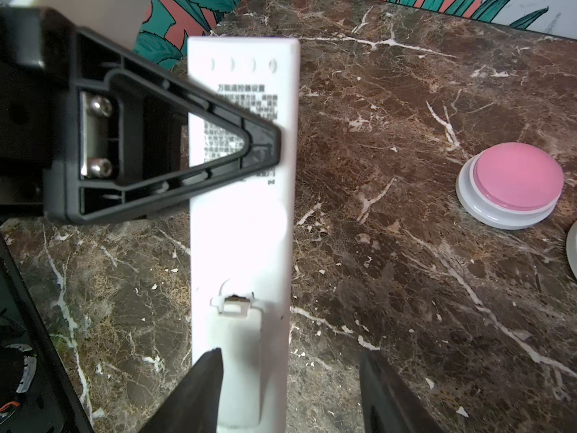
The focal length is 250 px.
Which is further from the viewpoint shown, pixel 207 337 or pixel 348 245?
pixel 348 245

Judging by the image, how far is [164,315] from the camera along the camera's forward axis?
29.4 cm

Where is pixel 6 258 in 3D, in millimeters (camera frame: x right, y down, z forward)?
(-445, 61, 390)

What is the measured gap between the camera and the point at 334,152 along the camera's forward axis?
339mm

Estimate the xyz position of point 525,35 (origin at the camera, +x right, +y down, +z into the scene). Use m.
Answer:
(0.329, -0.236, 0.351)

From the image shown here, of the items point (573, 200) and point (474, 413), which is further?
point (573, 200)

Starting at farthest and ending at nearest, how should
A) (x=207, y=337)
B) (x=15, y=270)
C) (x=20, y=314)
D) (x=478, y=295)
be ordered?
(x=15, y=270) → (x=20, y=314) → (x=478, y=295) → (x=207, y=337)

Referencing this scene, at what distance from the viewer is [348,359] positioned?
0.236 meters

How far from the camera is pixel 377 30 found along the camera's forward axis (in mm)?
421

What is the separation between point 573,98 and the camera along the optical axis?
29.8 cm

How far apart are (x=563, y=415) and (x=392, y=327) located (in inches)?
5.24

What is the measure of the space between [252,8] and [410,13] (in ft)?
1.036

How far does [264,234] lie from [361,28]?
18.47 inches

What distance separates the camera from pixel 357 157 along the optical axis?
32.8 cm

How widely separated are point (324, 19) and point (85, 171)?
0.504 m

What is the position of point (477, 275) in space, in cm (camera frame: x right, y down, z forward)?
(18.6, 5.5, 24.2)

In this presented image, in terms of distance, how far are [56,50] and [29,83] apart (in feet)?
0.054

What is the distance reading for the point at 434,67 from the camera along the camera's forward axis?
362 mm

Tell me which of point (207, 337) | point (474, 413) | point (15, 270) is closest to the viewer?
point (207, 337)

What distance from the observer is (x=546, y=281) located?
0.228 metres

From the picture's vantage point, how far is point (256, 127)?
98 millimetres

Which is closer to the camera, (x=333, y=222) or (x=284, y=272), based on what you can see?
(x=284, y=272)

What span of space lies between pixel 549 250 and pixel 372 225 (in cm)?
16.4
